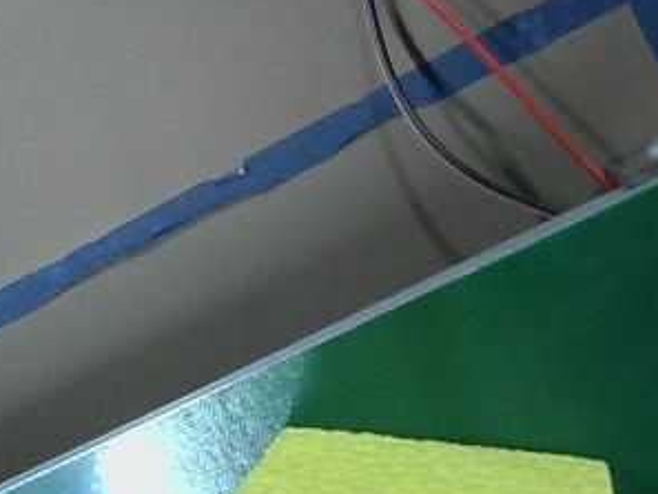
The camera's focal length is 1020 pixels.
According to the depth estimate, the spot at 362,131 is 0.26 m from the camera.
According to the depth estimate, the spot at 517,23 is 0.25 m from the camera.
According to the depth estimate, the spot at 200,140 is 0.27 m from the camera.
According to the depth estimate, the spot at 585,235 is 0.18 m from the camera.
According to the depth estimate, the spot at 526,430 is 0.19 m from the camera.
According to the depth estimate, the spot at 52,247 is 0.28 m from the camera.
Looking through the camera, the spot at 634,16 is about 0.25 m away.
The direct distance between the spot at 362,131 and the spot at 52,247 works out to 0.09 m.
